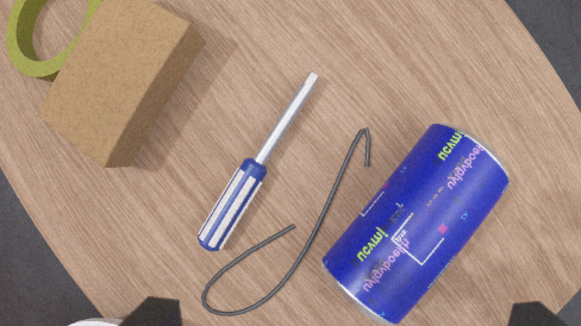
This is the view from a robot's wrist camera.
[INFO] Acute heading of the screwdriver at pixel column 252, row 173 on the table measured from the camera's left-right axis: 57°
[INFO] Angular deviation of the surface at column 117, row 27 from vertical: 90°
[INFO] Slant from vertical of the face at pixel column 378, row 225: 39°
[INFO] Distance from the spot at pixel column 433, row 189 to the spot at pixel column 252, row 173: 0.11 m
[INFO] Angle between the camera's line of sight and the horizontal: 88°
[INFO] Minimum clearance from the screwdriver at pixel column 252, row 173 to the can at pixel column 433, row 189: 0.06 m
